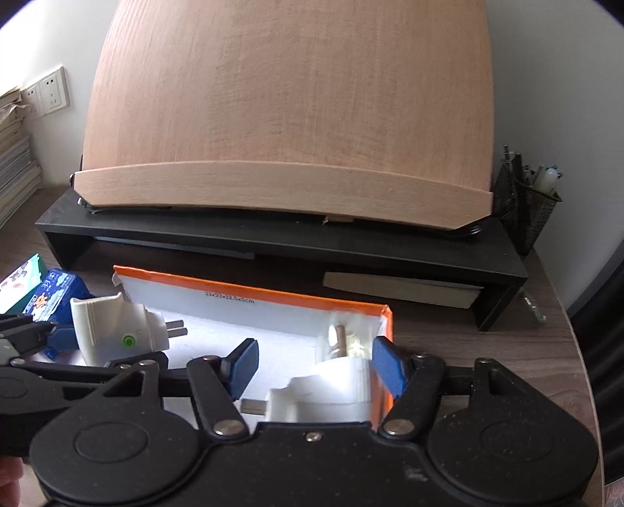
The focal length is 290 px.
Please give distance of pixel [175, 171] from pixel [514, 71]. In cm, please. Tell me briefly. The 3D distance between pixel [175, 171] and pixel [514, 71] comes to 39.9 centimetres.
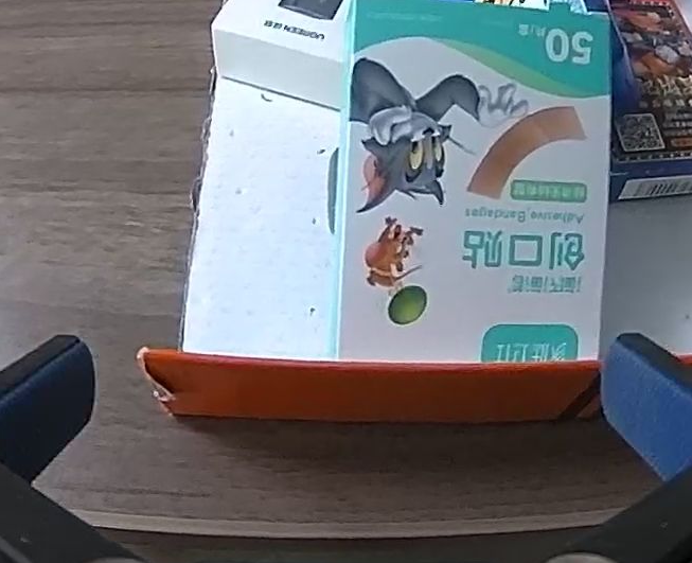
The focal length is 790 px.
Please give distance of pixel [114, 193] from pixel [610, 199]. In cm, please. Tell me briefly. The 3D distance between pixel [114, 193] and pixel [610, 199] comes to 16.7 centimetres.
